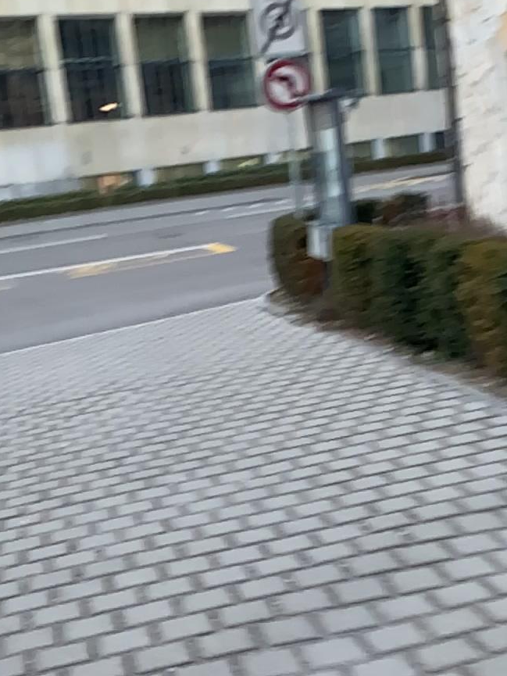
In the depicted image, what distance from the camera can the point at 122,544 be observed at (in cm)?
495

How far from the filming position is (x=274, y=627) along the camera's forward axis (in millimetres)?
3938

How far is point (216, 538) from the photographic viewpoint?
15.9 feet

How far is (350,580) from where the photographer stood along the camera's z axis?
4236mm

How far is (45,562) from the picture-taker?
4866 millimetres

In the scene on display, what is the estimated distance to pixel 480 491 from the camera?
495 cm
